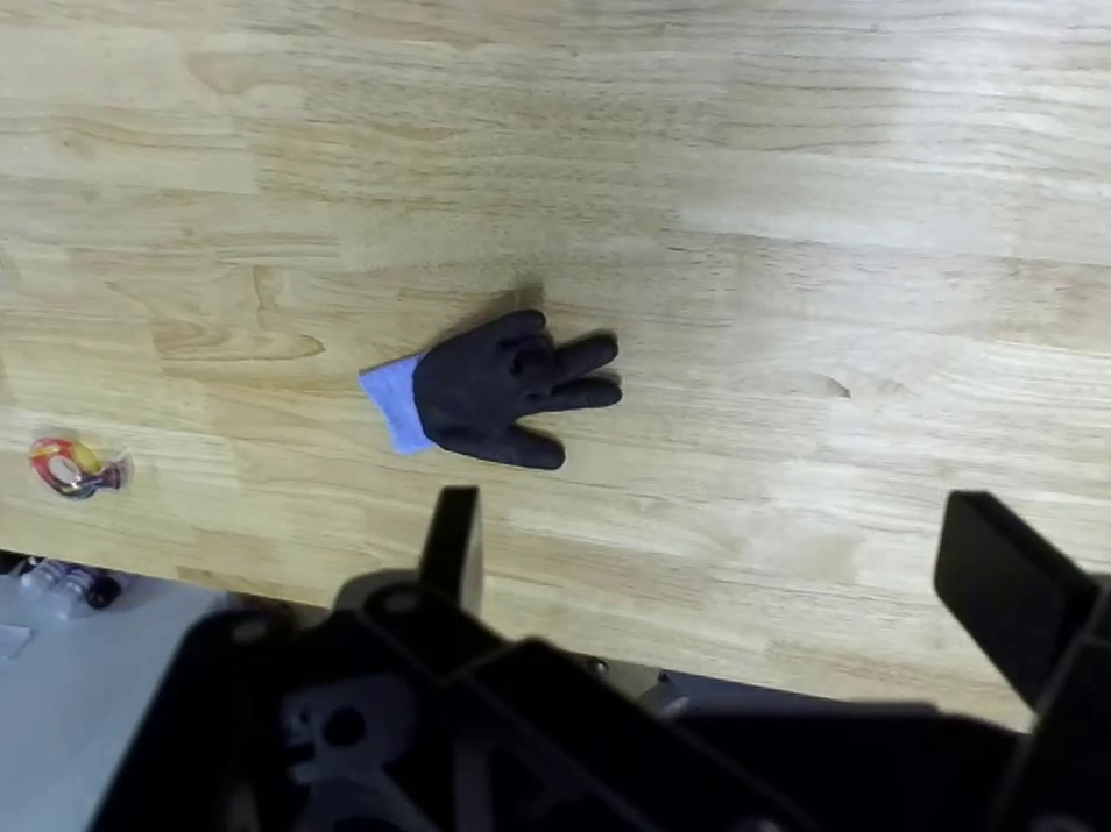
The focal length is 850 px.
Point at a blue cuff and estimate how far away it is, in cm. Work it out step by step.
Location: (388, 379)
Edges: (389, 363), (418, 452)
Apparent size = √((418 − 389)² + (452 − 363)²) = 94 px
Physical size ≈ 7.3 cm
Distance from the camera = focal length × physical size ÷ apparent size = 850 × 7.3 ÷ 94 = 66.0 cm
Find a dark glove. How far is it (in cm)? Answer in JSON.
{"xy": [496, 376], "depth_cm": 58.9}
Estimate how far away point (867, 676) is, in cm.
67.5
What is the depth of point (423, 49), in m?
0.509
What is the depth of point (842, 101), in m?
0.472
